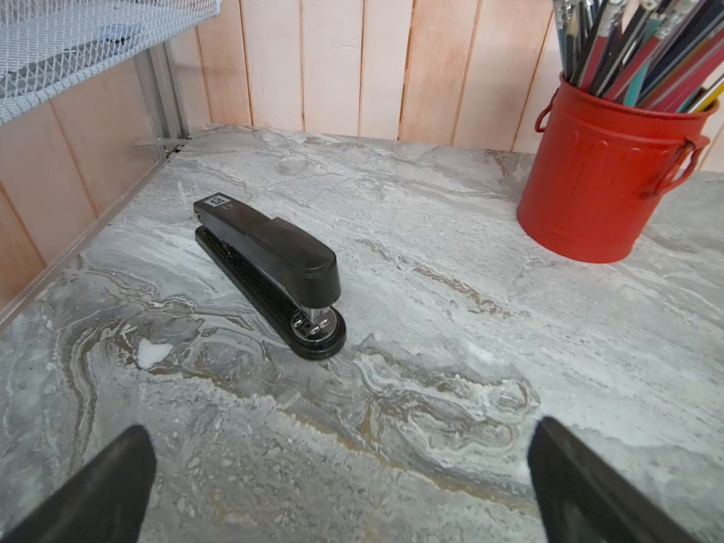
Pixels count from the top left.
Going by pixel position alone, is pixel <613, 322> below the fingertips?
no
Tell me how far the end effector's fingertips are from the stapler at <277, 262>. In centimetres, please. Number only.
13.3
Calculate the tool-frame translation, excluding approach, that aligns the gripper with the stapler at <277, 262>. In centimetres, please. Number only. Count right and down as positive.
(-3.4, 3.0)
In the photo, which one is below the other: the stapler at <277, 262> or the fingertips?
the fingertips
